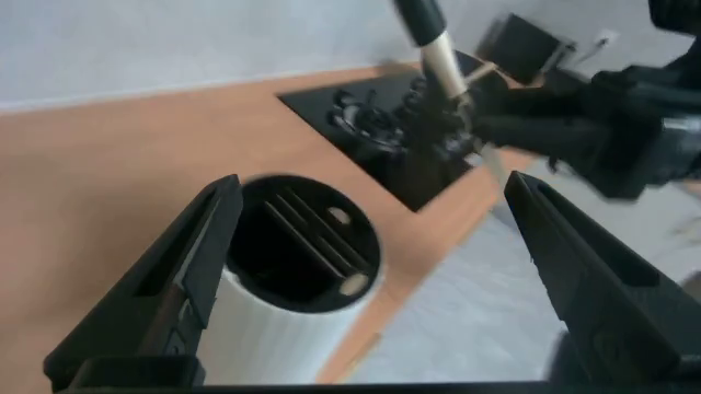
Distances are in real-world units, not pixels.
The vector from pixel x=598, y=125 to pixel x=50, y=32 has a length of twenty-six inches.
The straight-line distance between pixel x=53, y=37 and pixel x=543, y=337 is eighty-five inches.
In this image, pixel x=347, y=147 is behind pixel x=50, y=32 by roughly ten inches.
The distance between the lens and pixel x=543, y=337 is seventy-two inches.
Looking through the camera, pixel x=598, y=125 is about nine inches away.
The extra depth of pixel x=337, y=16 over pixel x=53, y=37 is fourteen inches.
